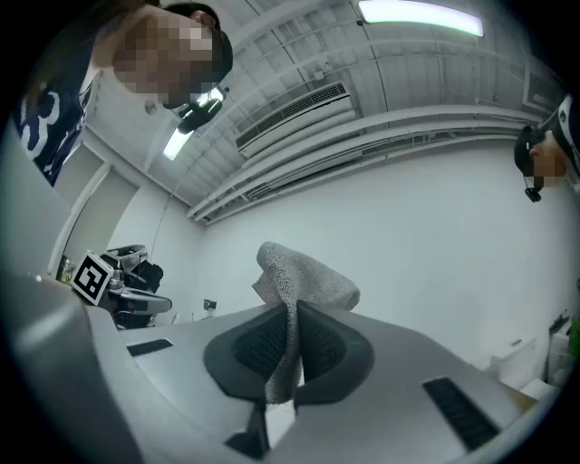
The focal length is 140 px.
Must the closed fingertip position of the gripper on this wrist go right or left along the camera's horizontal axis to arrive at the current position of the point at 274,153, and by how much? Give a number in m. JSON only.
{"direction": "left", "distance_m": 0.211}

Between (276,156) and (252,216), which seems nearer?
(276,156)

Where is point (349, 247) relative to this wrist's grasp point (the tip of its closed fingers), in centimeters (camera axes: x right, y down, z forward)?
(51.7, 8.5, 105.5)

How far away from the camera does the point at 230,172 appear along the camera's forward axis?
84.45 inches

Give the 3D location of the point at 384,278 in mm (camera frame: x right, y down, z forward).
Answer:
(698, 350, 890)

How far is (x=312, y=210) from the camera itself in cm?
158.1

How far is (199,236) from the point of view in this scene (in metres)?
2.774

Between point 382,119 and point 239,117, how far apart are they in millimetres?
1668

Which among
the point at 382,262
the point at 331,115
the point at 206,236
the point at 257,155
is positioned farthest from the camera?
the point at 206,236

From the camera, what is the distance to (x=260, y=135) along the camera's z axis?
54.37 inches

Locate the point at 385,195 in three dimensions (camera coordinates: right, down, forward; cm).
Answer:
(94.6, -37.5, 120.6)

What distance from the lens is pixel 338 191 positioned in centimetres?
152.7

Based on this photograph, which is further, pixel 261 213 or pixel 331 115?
pixel 261 213

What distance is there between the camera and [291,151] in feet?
4.665

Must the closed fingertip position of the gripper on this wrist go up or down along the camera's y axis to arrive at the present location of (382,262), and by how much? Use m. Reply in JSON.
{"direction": "down", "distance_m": 0.185}

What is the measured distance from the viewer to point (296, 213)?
1683mm

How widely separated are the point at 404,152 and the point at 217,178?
2.885m

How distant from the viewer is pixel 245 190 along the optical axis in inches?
76.66

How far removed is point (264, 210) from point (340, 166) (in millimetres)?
1251

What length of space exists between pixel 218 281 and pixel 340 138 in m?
2.497

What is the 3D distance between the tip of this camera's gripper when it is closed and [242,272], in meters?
1.756

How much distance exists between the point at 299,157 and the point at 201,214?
2228 mm

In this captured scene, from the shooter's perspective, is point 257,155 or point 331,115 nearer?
point 331,115

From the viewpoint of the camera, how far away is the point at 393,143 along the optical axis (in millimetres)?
1330

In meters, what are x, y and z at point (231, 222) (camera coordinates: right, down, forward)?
(-1.120, -0.182, 2.417)

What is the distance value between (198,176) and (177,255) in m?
1.576

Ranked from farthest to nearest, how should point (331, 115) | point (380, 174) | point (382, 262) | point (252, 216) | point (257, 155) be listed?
point (252, 216) → point (257, 155) → point (380, 174) → point (331, 115) → point (382, 262)
